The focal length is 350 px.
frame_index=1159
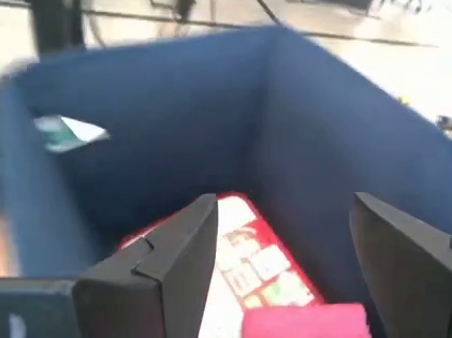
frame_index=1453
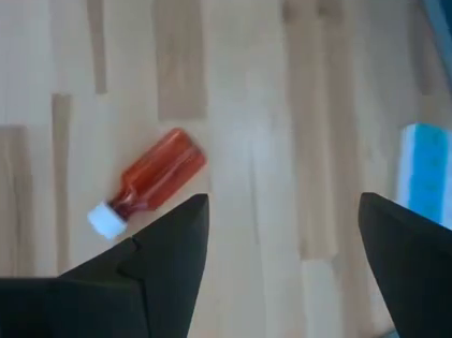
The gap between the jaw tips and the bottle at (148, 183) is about 0.204 meters.
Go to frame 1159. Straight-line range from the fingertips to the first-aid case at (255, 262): 0.257 meters.
